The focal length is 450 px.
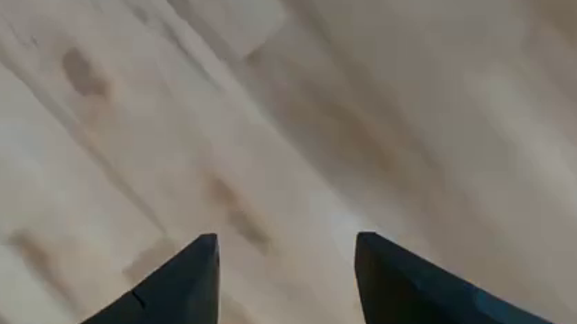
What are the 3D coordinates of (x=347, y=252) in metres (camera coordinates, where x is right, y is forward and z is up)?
(0.032, 0.253, -0.051)

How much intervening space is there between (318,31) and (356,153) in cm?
6.8

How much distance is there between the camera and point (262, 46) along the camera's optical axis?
24.0 cm

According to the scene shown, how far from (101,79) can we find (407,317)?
22.4 centimetres

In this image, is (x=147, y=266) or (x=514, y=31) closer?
(x=514, y=31)

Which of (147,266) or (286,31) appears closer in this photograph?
(286,31)

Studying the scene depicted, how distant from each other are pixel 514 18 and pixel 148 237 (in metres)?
0.23

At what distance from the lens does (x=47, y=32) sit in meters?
0.25

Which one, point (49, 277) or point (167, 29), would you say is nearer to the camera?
point (167, 29)

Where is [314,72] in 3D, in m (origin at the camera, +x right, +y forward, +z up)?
(0.013, 0.240, 0.047)

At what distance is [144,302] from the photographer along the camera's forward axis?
6.8 centimetres

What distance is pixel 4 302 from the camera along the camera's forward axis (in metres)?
0.27

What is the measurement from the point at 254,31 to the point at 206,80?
3.7 cm

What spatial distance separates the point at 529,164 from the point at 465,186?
0.03 metres

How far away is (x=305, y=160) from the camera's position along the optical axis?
24.7cm

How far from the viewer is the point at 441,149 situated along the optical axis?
0.24m

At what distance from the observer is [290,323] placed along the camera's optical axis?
26.1 cm

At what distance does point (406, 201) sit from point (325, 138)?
2.19 inches

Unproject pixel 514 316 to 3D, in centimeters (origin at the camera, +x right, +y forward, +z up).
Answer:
(3.3, 6.8, -2.3)

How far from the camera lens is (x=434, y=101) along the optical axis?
0.781 feet

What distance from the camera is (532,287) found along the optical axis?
0.817 ft
